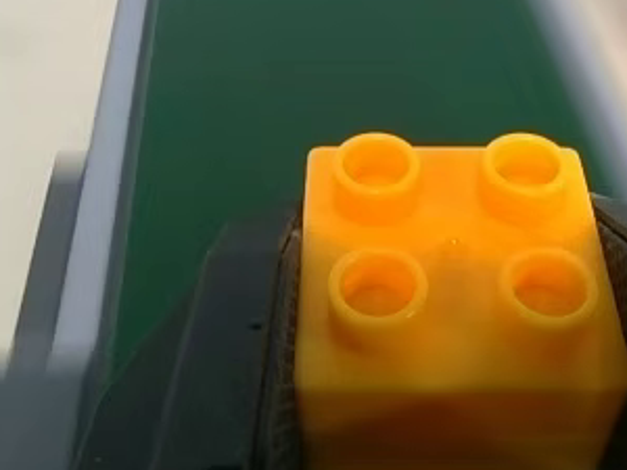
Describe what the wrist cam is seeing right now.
A yellow-orange toy building block with four hollow studs on top sits between dark gripper fingers, over a blurred green surface with light grey edges.
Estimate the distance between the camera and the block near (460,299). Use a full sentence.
Relative to the camera, the block near (460,299) sits at a depth of 8 cm.
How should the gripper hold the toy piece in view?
Grip it by its flat opposite sides with moderate, even force, keeping the fingers off the studs.
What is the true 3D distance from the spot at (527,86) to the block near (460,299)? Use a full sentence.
The spot at (527,86) and the block near (460,299) sit about 8 cm from each other.
